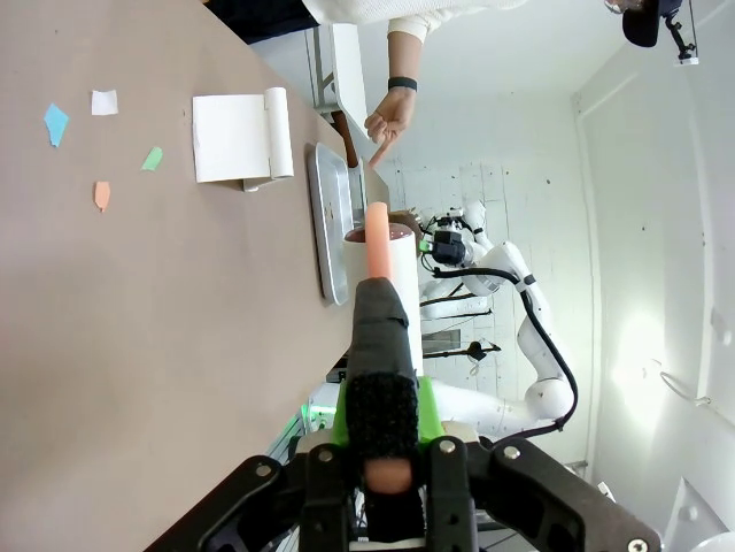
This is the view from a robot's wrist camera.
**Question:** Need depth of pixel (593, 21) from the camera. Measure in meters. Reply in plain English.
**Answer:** 2.13 m.

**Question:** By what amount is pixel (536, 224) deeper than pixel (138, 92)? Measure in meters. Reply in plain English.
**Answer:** It's 3.52 m farther away.

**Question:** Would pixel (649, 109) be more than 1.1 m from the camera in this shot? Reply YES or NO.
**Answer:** YES

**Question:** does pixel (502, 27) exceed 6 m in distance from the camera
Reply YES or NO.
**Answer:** NO

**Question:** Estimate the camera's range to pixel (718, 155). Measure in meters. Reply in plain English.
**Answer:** Close to 1.53 m.

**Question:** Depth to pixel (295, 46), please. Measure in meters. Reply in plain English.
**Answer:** 1.92 m, roughly.

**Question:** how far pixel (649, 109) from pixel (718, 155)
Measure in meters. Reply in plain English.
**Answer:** Close to 0.81 m.

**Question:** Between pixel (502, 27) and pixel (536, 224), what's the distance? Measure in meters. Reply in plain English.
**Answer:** Just about 1.96 m.

